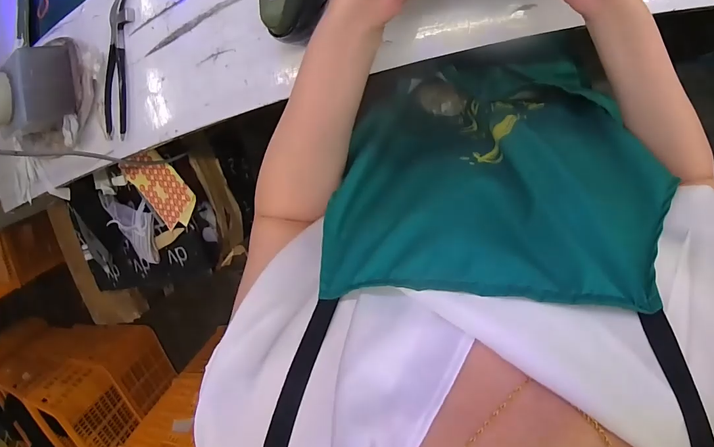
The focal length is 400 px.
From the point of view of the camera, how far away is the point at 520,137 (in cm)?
32.2

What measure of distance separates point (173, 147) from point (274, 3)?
404 mm

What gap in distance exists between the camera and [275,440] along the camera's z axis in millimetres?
200

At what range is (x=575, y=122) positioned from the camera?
33.4cm

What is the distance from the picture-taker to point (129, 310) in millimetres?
896

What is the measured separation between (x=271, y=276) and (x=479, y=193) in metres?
0.169

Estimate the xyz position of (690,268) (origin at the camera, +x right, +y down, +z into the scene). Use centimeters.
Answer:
(19.4, 3.8, 18.1)

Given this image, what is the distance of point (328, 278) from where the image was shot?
0.881 ft

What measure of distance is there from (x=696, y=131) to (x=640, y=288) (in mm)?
180

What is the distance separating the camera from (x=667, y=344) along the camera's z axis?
15.7 centimetres

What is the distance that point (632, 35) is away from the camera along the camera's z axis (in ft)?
0.769

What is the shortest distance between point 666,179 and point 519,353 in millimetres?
187

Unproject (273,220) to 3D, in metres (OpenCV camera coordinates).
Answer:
(-0.078, -0.001, 0.368)

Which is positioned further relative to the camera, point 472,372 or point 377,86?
point 377,86

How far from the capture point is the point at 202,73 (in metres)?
0.432

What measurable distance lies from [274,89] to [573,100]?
0.335 meters

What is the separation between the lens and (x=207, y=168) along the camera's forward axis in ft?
2.409

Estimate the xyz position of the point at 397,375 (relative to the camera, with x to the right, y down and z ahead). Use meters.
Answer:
(0.017, 0.078, 0.196)

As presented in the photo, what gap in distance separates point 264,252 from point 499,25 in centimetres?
31.2
